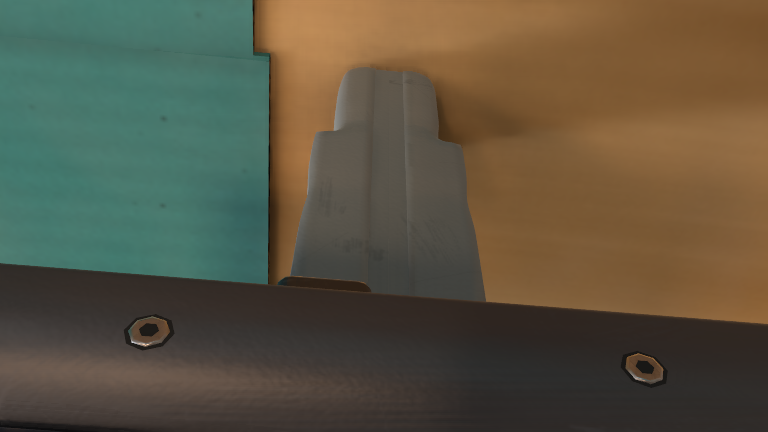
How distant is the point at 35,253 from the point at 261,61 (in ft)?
0.272

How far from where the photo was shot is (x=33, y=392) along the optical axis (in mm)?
64

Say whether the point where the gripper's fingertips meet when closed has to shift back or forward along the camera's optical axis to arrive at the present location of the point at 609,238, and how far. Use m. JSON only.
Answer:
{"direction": "forward", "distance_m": 0.022}

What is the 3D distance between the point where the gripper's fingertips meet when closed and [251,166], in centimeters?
3.4

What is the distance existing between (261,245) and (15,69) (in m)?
0.068

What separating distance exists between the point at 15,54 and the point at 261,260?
2.88 inches

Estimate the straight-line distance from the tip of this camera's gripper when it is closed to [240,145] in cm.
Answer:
3.4

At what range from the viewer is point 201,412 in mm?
64

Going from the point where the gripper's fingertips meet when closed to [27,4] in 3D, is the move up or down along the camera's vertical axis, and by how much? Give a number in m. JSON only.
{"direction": "up", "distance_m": 0.019}

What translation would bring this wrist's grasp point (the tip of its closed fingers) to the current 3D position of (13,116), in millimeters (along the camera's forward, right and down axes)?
(-2, -83, 2)

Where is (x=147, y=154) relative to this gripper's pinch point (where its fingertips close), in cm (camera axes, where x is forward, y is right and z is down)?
(0.4, -5.5, 1.0)

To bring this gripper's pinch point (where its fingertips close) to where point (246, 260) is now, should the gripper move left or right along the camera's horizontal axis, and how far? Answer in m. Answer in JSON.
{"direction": "left", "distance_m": 0.036}

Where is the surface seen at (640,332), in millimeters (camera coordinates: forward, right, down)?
(78, 28, 13)

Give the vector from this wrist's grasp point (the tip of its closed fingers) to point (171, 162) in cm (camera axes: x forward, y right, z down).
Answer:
(0.5, -5.0, 1.2)

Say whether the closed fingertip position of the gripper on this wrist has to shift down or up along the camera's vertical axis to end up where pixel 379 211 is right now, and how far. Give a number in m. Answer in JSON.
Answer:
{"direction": "down", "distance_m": 0.023}

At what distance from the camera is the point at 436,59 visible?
0.155m

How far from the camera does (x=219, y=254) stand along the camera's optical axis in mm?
184

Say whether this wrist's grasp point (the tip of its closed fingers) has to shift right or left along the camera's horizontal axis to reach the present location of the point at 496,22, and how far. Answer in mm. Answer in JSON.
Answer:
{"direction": "right", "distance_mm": 23}

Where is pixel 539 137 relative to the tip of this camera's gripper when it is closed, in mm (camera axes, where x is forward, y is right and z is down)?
(4, 36, 6)

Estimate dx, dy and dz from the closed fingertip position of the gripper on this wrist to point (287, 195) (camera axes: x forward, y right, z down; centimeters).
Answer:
(1.4, -2.4, 1.9)
